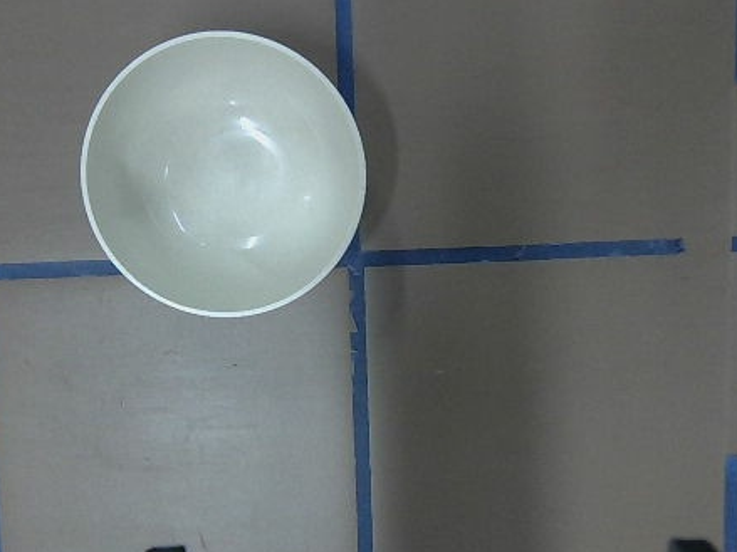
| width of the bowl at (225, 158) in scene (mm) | 151 |
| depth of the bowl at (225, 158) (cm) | 47.6 |
